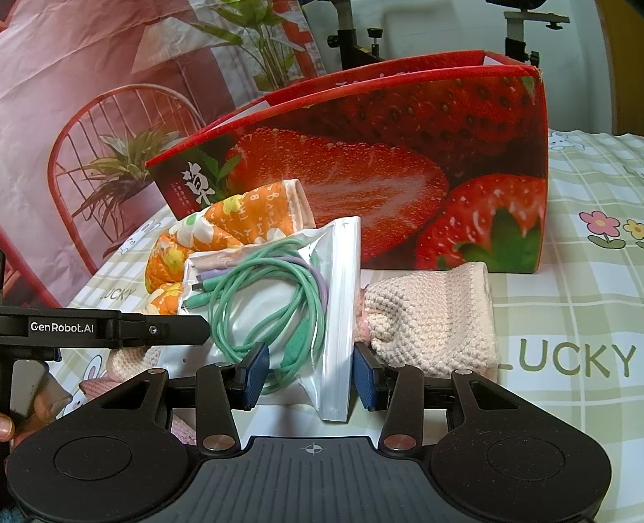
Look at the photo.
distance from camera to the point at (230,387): 3.6 inches
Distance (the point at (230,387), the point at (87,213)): 25.7 inches
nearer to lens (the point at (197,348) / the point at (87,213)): the point at (197,348)
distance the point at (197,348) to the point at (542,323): 8.1 inches
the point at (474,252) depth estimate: 7.0 inches
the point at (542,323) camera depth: 5.4 inches
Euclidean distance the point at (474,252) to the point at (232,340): 6.1 inches
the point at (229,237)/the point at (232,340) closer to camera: the point at (232,340)
